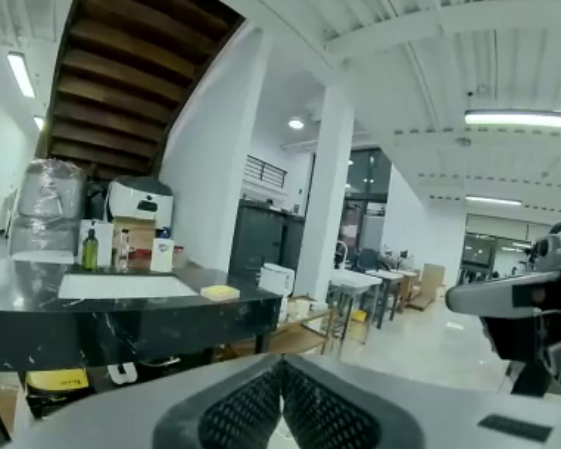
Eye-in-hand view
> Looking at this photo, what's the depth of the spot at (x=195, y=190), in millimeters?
1812 millimeters
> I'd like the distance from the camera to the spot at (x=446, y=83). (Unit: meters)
1.816 meters
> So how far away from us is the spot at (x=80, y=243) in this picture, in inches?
49.3 inches
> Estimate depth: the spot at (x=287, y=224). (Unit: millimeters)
2238 millimeters
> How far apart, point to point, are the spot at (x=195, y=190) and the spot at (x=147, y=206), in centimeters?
40.8 centimeters
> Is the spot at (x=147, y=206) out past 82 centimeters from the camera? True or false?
true
